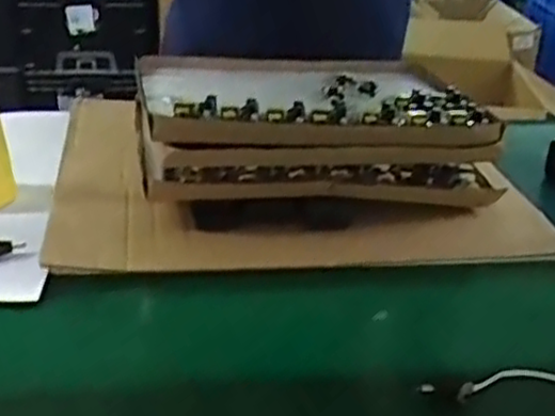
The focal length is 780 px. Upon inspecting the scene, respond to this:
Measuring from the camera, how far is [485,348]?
2.944 feet

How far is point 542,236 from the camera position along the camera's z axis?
32.65 inches

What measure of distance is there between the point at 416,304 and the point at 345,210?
0.509ft

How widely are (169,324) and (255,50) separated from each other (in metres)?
0.51

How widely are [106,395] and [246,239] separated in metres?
0.23

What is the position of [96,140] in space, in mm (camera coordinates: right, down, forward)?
(-214, -80, 918)

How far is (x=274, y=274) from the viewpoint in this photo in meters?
0.75

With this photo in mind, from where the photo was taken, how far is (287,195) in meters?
0.75

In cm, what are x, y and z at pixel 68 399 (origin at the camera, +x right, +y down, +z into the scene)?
(-22.2, 20.4, 82.5)

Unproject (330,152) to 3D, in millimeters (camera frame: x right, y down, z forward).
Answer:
(52, -56, 777)

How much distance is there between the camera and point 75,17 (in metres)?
2.72

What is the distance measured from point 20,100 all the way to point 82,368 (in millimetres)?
2169

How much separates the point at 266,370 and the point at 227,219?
0.17m

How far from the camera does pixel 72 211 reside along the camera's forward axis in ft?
2.59

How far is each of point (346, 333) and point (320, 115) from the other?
0.23 m

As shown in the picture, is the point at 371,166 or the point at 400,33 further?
the point at 400,33

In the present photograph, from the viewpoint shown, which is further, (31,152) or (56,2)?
(56,2)

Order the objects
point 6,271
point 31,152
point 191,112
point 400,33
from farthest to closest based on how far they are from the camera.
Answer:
point 400,33 > point 31,152 > point 191,112 > point 6,271

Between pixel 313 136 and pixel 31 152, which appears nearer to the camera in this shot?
pixel 313 136

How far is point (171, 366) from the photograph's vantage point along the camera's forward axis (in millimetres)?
800

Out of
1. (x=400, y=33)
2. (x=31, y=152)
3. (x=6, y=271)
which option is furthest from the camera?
(x=400, y=33)

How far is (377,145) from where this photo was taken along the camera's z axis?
798mm

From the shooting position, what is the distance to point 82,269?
27.26 inches
